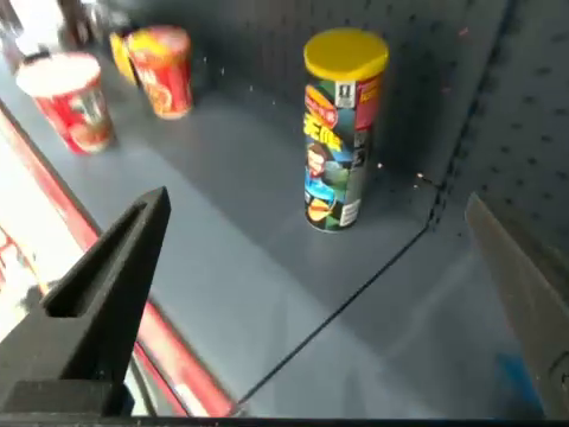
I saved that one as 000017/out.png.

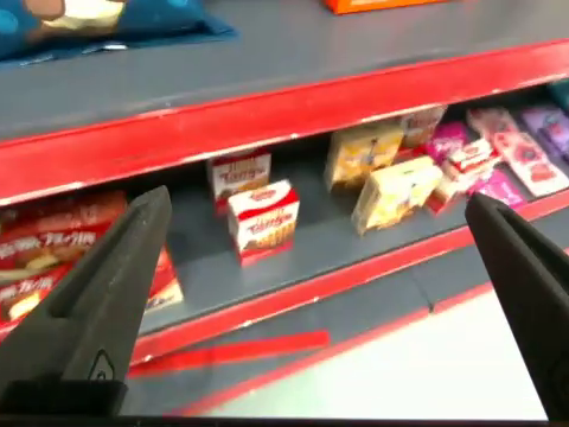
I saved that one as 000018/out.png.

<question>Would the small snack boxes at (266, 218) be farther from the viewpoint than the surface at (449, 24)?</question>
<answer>Yes</answer>
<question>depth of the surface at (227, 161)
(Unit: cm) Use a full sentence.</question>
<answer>The camera is separated from the surface at (227, 161) by 64.1 cm.</answer>
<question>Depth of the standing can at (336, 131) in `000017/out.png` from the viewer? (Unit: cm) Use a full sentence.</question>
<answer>The depth of the standing can at (336, 131) in `000017/out.png` is 36.2 cm.</answer>
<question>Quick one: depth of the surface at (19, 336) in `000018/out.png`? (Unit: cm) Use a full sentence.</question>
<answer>Measured from the camera, the surface at (19, 336) in `000018/out.png` is 7.1 cm away.</answer>
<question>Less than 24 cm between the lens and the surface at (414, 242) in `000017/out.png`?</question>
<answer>No</answer>
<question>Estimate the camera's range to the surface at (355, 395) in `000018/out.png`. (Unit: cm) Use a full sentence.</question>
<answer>The estimated depth of the surface at (355, 395) in `000018/out.png` from the camera is 105.8 cm.</answer>
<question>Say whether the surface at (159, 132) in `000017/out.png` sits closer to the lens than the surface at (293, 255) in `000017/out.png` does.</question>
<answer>No</answer>
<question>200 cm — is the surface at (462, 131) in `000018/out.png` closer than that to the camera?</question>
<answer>Yes</answer>
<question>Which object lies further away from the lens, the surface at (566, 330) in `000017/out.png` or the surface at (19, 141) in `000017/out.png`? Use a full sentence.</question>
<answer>Between the surface at (566, 330) in `000017/out.png` and the surface at (19, 141) in `000017/out.png`, the object deeper in the scene is the surface at (19, 141) in `000017/out.png`.</answer>
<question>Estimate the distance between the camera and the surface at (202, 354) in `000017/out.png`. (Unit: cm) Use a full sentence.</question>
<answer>The z-distance from the camera to the surface at (202, 354) in `000017/out.png` is 37.0 cm.</answer>
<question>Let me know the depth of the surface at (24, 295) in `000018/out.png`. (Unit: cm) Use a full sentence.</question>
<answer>The surface at (24, 295) in `000018/out.png` is at a depth of 50.6 cm.</answer>
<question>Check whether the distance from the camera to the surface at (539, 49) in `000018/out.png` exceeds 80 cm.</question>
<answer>No</answer>
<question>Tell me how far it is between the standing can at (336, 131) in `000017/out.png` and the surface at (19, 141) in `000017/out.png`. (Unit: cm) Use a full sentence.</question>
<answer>The straight-line distance between the standing can at (336, 131) in `000017/out.png` and the surface at (19, 141) in `000017/out.png` is 53.0 cm.</answer>
